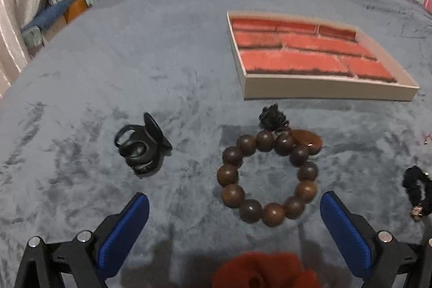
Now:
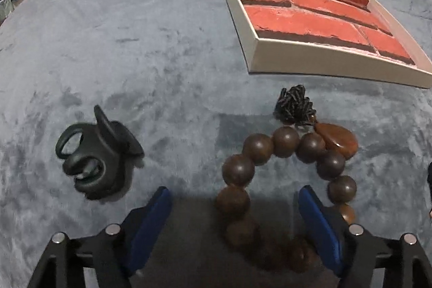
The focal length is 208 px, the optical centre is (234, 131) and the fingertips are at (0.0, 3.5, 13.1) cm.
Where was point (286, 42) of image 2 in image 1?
[268, 76]
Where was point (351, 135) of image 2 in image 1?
[317, 137]
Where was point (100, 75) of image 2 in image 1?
[141, 100]
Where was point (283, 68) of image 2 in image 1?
[269, 95]
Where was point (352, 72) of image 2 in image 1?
[327, 94]
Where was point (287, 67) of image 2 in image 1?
[271, 94]
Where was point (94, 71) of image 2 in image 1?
[136, 97]
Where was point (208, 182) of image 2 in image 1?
[213, 164]
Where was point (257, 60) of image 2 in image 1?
[248, 90]
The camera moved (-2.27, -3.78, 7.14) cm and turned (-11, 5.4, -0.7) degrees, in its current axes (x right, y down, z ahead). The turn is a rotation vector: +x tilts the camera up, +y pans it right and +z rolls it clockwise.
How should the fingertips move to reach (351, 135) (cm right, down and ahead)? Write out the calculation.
Same point in image 1: (317, 137)
Lens distortion: too large to triangulate
Depth by eye ≈ 14.4 cm
Right of the camera ≈ 9.1 cm
Down from the camera ≈ 0.3 cm
Offset = (right, down, depth) - fingertips = (9.1, 0.3, 14.4) - (0.0, 3.5, 13.1) = (9.1, -3.2, 1.3) cm
Between the fingers? no
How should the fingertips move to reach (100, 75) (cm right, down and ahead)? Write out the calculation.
Same point in image 1: (141, 100)
Lens distortion: too large to triangulate
Depth by eye ≈ 15.1 cm
Right of the camera ≈ -11.8 cm
Down from the camera ≈ -4.9 cm
Offset = (right, down, depth) - fingertips = (-11.8, -4.9, 15.1) - (0.0, 3.5, 13.1) = (-11.8, -8.4, 2.0) cm
Between the fingers? no
